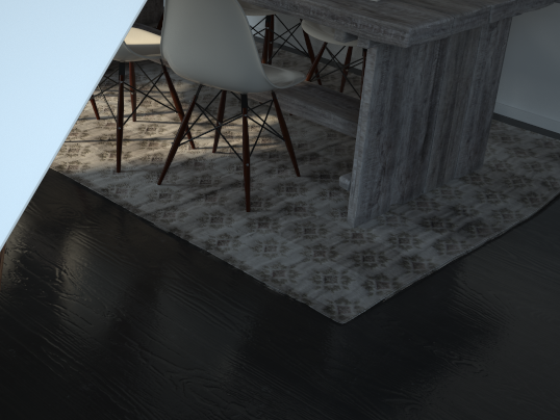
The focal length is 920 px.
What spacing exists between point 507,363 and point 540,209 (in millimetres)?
1066

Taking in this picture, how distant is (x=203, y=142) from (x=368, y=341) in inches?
59.3

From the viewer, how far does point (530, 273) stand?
10.1 feet

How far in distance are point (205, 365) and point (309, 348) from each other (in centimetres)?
31

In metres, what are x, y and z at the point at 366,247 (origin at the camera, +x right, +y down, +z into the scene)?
(0.29, 0.13, 3.12)

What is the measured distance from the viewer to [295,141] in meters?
3.94

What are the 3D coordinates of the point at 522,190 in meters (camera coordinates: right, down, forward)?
(0.93, -0.07, 3.62)

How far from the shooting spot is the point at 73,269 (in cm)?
286

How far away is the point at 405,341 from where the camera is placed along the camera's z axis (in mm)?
2646

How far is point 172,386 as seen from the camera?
93.4 inches

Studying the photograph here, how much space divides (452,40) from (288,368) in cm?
142

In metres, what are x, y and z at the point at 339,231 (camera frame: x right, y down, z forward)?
(0.21, 0.08, 3.22)

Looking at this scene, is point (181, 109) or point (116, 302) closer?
point (116, 302)

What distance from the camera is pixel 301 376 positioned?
2.45 meters

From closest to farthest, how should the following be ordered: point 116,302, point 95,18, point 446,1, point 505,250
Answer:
point 95,18
point 116,302
point 446,1
point 505,250

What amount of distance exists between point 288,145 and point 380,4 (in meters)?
0.79

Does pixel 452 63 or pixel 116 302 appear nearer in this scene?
pixel 116 302

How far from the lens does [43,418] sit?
2.21 meters

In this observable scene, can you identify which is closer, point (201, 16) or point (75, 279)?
point (75, 279)

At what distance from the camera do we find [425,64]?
3218 mm

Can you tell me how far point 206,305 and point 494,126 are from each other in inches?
81.0

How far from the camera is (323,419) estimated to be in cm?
230

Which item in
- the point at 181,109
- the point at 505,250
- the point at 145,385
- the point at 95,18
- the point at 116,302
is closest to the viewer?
the point at 95,18
